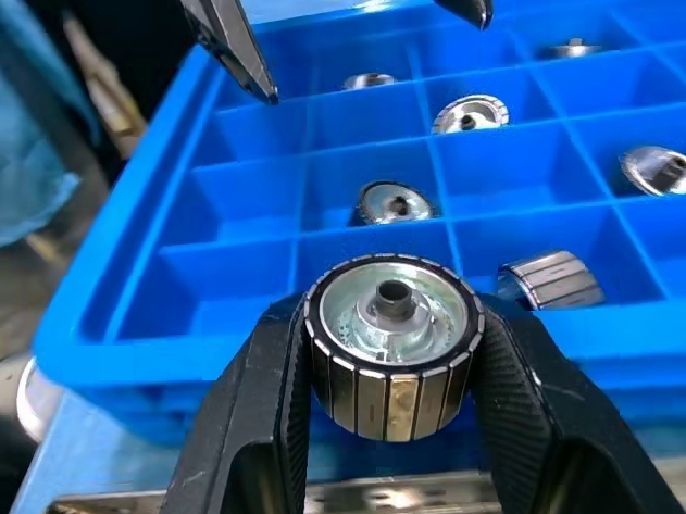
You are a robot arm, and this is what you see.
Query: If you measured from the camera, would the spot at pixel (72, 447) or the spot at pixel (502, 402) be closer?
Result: spot at pixel (502, 402)
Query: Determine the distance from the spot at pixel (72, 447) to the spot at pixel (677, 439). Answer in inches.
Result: 7.5
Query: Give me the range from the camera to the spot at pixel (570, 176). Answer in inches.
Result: 6.6
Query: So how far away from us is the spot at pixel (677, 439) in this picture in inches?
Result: 4.6
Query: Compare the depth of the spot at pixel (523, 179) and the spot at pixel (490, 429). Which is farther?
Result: spot at pixel (523, 179)
